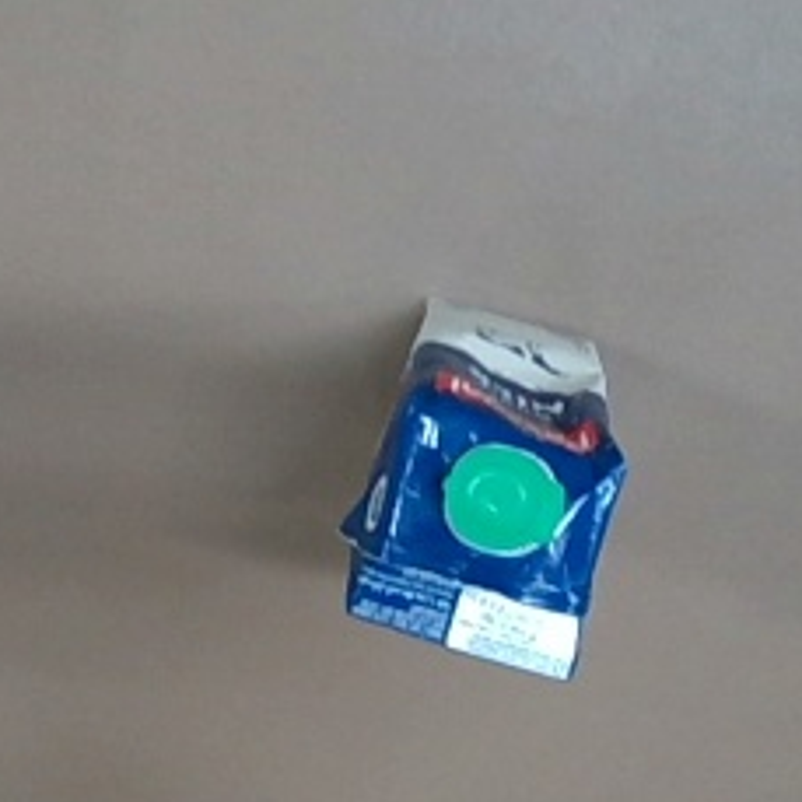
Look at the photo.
Prompt: How wide must the gripper open to fit around the green cap?
Response: about 0.04 meters

Prompt: What distance is the green cap from the camera at?
Response: about 0.41 meters

